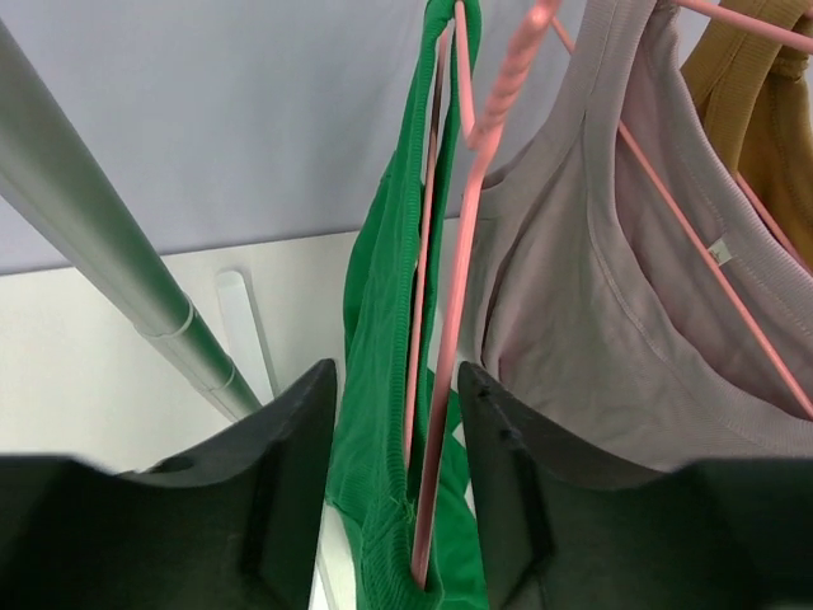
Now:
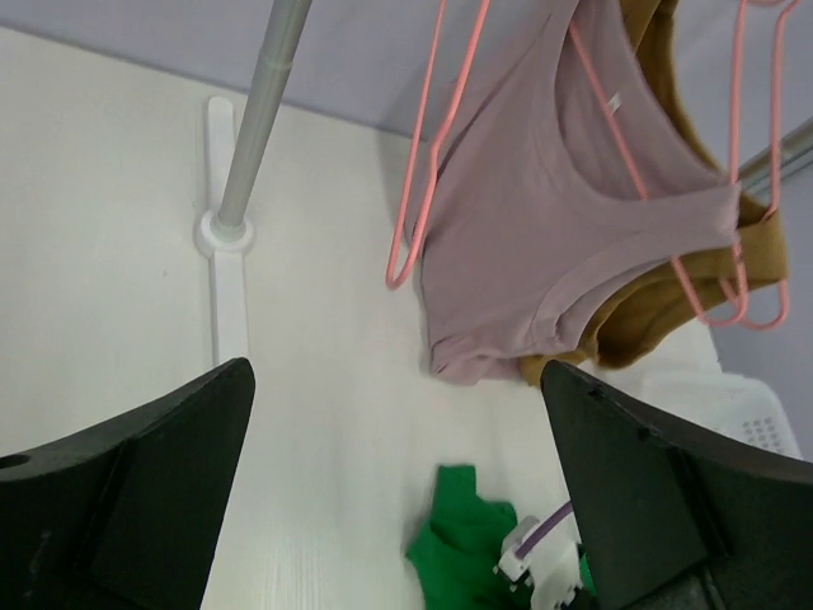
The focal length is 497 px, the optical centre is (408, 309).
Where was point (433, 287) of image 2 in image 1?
hidden
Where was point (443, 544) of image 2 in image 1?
out of view
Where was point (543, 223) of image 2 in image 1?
[644, 395]
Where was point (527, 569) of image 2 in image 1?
out of view
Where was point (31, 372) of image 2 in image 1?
out of view
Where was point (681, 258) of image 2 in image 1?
out of view
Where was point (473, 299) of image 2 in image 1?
hidden
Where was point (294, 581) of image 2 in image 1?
out of view
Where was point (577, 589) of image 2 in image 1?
out of view
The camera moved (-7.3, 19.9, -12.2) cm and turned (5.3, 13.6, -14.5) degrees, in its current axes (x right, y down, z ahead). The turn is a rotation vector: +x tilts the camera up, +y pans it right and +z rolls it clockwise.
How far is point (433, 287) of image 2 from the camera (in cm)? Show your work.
Same point in image 1: hidden, so can't triangulate
Estimated depth ≈ 60.7 cm
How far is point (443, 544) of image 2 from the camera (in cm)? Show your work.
Same point in image 1: out of view, so can't triangulate
Estimated depth ≈ 47.5 cm
